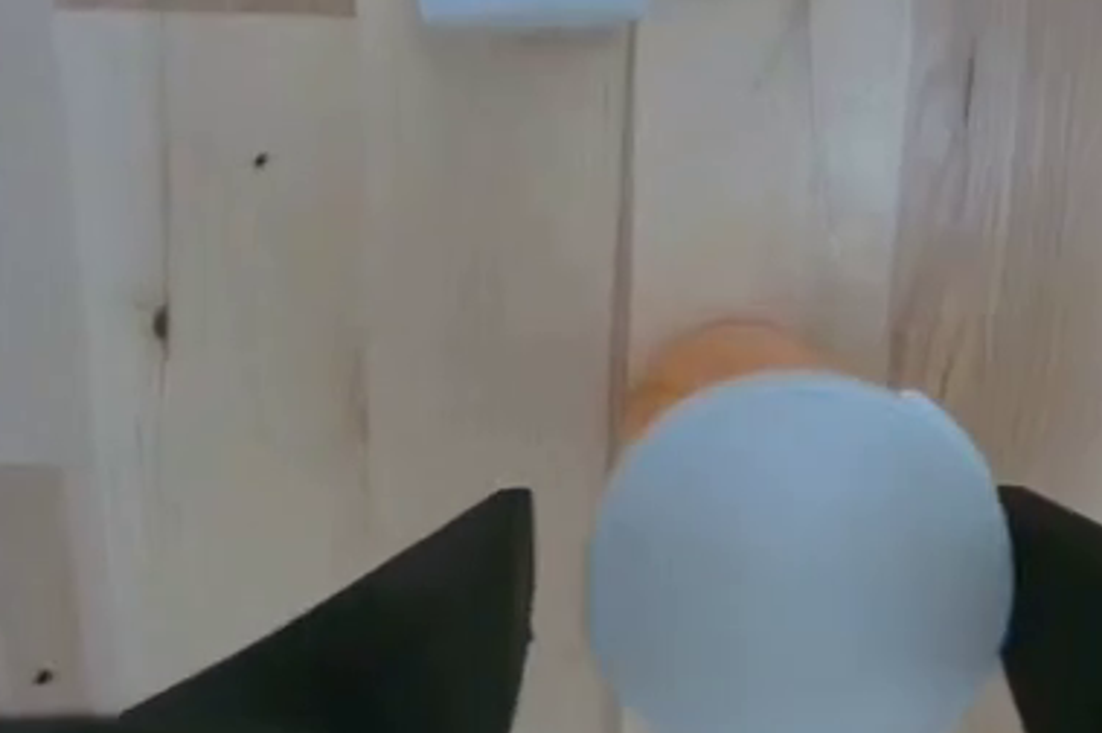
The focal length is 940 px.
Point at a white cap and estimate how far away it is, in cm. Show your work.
Location: (801, 574)
Endpoints: (599, 514), (1006, 614)
Apparent size = sqrt((1006 - 599)**2 + (614 - 514)**2) = 419 px
Actual size ~ 4.0 cm
Depth = focal length * actual size / apparent size = 940 * 4.0 / 419 = 9.0 cm
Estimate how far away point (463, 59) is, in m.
0.14
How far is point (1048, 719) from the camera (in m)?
0.09
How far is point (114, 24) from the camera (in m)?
0.14
